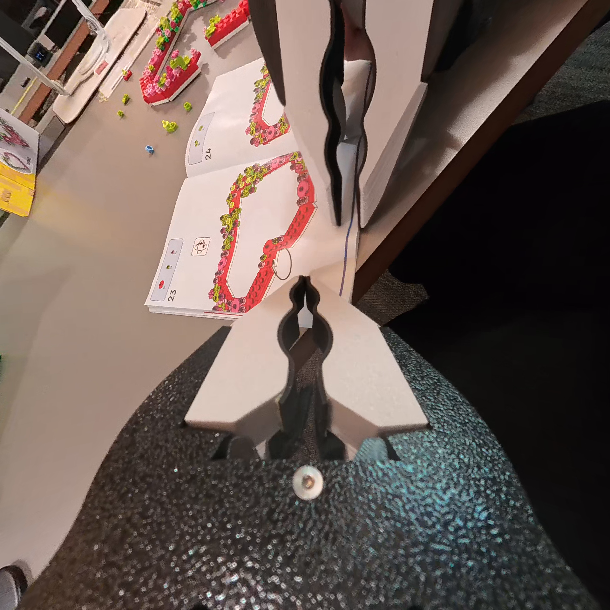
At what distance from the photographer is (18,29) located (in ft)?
5.625

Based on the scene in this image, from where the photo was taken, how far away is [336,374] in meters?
0.077

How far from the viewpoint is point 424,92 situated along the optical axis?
10.8 cm

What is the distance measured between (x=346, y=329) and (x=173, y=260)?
0.182m

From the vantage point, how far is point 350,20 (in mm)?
131

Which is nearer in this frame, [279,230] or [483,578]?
[483,578]

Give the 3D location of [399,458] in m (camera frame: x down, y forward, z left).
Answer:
(0.035, 0.057, -0.021)

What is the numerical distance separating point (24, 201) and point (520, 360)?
67.0 centimetres

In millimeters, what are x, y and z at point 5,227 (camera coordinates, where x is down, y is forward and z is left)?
(-130, 429, 501)

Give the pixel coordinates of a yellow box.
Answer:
(16, 185)

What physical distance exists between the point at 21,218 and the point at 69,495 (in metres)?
0.448

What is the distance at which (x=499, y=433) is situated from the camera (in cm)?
20.5

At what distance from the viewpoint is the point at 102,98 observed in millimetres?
399

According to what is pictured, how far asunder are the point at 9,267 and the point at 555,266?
0.668 metres

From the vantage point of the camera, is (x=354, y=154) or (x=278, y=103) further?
(x=278, y=103)

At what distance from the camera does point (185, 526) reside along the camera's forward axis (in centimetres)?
4.4

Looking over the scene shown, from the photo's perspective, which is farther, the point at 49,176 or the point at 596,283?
the point at 49,176

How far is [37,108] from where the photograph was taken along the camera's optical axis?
3.857 feet

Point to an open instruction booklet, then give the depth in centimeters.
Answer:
(211, 211), 21.2 centimeters
